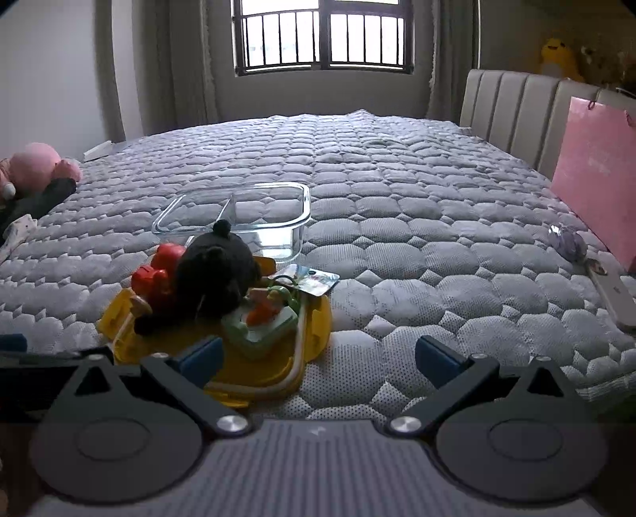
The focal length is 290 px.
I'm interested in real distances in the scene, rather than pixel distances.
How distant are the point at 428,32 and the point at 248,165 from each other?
2.008m

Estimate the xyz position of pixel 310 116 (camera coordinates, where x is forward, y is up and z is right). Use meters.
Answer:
(1.236, 0.693, -0.031)

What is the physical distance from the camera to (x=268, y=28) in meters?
1.698

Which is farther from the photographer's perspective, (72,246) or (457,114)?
(457,114)

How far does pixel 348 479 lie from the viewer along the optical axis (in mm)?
41

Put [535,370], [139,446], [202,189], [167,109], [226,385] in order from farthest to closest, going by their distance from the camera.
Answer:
[167,109], [202,189], [226,385], [535,370], [139,446]

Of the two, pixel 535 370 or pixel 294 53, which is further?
pixel 294 53

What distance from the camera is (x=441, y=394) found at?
0.065m

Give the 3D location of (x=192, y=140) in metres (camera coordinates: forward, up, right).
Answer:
(1.020, 0.504, -0.494)

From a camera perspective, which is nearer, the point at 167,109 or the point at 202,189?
the point at 202,189

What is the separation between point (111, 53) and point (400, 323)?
2.015 m

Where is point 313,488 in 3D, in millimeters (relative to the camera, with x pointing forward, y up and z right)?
(39, -37, -1)

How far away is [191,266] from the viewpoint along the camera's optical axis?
231 mm

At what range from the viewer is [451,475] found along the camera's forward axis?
3.9 cm

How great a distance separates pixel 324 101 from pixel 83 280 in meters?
2.109

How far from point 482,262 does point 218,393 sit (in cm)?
32.0

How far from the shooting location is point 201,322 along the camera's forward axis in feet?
0.836

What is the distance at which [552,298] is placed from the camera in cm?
26.4

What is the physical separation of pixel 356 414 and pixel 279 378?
63 millimetres

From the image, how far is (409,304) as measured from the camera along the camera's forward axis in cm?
27.2

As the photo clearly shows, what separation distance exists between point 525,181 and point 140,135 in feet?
6.798

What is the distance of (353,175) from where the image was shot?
1.853ft

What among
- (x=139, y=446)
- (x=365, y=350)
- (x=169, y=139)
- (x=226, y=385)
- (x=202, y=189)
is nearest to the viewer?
(x=139, y=446)
